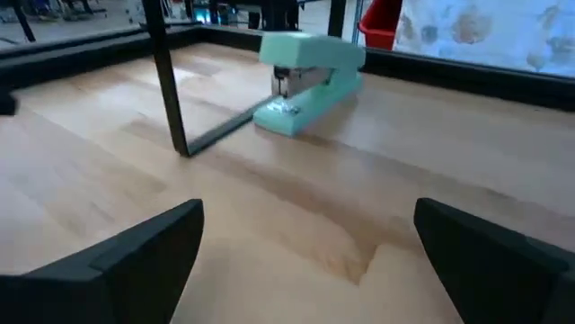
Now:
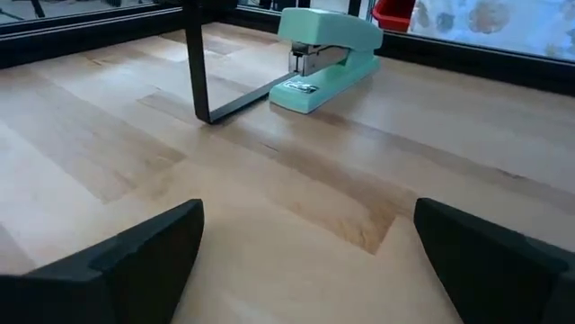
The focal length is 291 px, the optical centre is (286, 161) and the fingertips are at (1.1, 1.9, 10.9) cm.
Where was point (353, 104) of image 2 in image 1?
[338, 124]
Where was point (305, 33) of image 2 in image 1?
[286, 57]
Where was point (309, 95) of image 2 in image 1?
[293, 117]
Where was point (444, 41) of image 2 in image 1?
[427, 58]
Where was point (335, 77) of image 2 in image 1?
[319, 98]
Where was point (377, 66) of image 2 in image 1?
[361, 84]
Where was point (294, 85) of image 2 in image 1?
[278, 107]
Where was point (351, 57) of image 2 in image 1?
[335, 76]
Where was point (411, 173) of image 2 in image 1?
[397, 196]
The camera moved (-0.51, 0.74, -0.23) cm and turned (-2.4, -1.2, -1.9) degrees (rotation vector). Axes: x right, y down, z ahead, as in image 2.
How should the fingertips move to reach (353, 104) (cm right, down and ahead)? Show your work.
In image 1: (338, 124)
Lens distortion: small
Without the rotation = (338, 124) rotated by (2.4, 1.2, 1.9) degrees = (346, 113)
Disparity in y = 113 - 104 = 9 px, too small to triangulate
Depth: about 21.1 cm
Right of the camera = (x - centre x) * depth / focal length = (353 - 286) * 21.1 / 291 = 4.9 cm
Down from the camera = (y - centre y) * depth / focal length = (104 - 161) * 21.1 / 291 = -4.1 cm
Offset = (right, down, depth) - fingertips = (4.9, -4.1, 21.1) - (1.1, 1.9, 10.9) = (3.8, -6.0, 10.2) cm
Between the fingers? no
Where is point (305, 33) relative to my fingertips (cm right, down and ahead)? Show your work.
In image 1: (286, 57)
Lens distortion: small
Without the rotation = (286, 57) rotated by (2.4, 1.2, 1.9) degrees = (296, 43)
Disparity in y = 43 - 33 = 10 px
Pixels from centre = 43 - 161 = -118 px
Depth = (focal length * move down - pixels from centre * move ahead) / disparity = (291 * 0.74 - (-118) * (-0.23)) / 10 = (215.34 - 27.14) / 10 = 188.2 / 10 = 18.8 cm
Right of the camera = (x - centre x) * depth / focal length = (305 - 286) * 18.8 / 291 = 1.2 cm
Down from the camera = (y - centre y) * depth / focal length = (33 - 161) * 18.8 / 291 = -8.3 cm
Offset = (right, down, depth) - fingertips = (1.2, -8.3, 18.8) - (1.1, 1.9, 10.9) = (0.1, -10.2, 7.9) cm
Between the fingers? no
